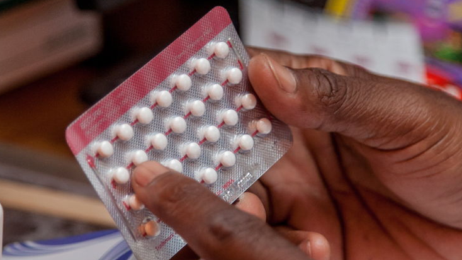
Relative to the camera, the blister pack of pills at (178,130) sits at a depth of 54.7 centimeters.
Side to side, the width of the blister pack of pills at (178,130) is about 6.0 centimeters.
